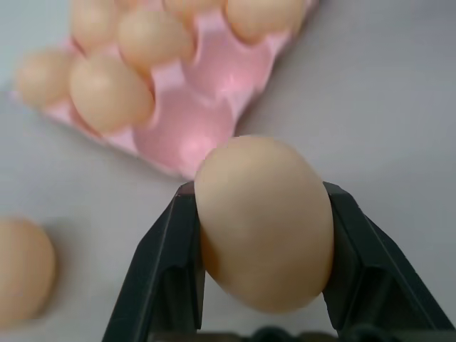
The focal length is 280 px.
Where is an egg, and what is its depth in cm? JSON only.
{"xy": [263, 204], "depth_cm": 6.8}
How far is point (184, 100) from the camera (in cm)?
15.4
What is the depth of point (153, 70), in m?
0.155
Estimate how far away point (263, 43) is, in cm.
15.9
